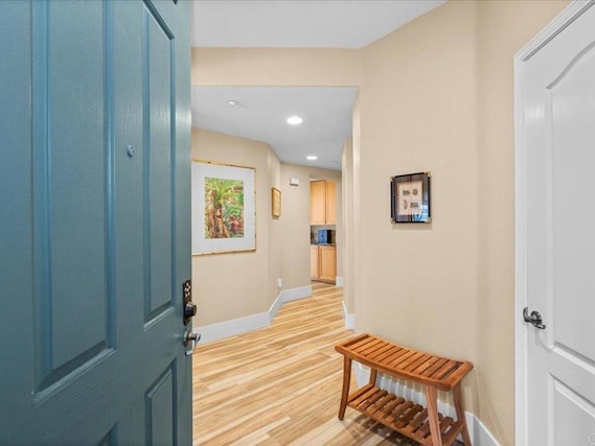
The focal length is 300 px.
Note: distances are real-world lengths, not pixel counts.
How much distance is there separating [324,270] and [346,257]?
292 cm

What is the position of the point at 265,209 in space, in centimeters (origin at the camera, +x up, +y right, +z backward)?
(18, -43, -404)

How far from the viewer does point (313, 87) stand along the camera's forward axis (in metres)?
2.29

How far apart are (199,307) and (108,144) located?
298cm

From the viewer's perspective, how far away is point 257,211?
155 inches

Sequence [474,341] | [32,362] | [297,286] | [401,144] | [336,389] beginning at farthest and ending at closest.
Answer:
[297,286], [336,389], [401,144], [474,341], [32,362]

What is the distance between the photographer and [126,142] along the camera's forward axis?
2.37 ft

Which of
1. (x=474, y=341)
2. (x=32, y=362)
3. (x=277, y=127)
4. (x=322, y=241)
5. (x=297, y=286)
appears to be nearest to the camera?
(x=32, y=362)

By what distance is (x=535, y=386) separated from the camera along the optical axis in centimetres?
120

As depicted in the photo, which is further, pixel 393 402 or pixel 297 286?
pixel 297 286

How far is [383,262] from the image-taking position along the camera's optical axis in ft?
6.89

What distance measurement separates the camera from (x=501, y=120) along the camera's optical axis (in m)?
1.42

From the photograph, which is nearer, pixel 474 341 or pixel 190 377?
pixel 190 377

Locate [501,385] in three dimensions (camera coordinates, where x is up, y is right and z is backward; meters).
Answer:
(-0.79, 0.98, -1.42)

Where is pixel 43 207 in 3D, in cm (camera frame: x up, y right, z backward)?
(3, -41, -51)

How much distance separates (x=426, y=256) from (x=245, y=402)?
5.48ft

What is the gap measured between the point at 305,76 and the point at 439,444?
244 cm

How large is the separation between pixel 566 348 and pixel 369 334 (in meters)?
1.25

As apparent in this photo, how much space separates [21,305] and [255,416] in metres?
2.00

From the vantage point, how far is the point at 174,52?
991mm

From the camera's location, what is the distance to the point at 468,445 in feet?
5.32

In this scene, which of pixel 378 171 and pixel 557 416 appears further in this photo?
pixel 378 171

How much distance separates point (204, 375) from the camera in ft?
8.74
